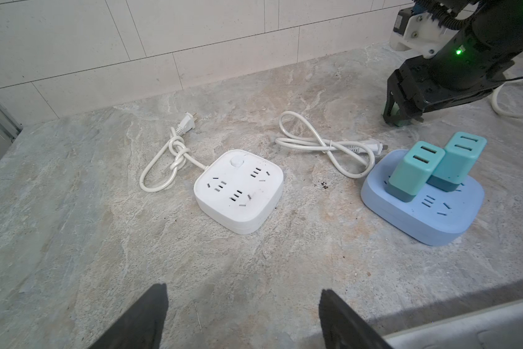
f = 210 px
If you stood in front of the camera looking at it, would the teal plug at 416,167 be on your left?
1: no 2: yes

2

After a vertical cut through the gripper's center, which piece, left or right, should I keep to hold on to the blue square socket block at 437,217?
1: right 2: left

1

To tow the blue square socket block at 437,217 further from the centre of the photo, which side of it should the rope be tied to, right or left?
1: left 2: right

2

